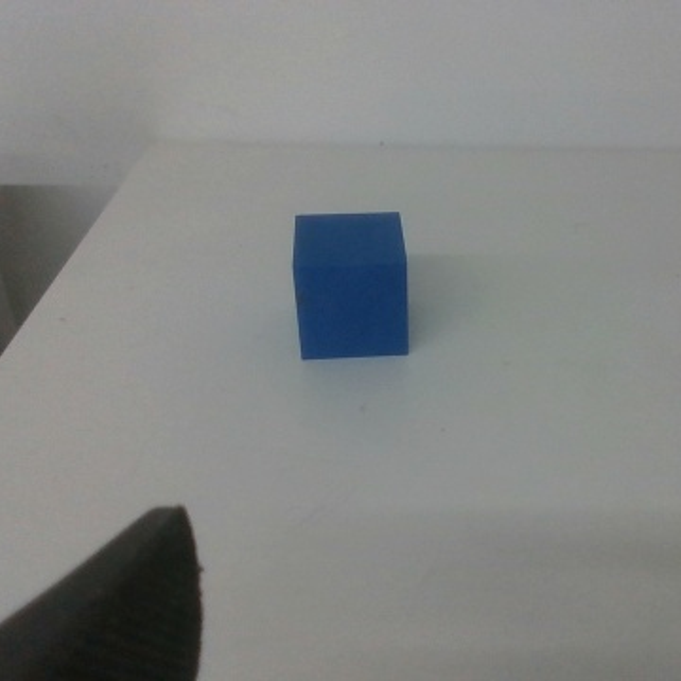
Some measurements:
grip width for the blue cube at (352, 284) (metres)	0.05
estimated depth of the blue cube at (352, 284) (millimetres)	379
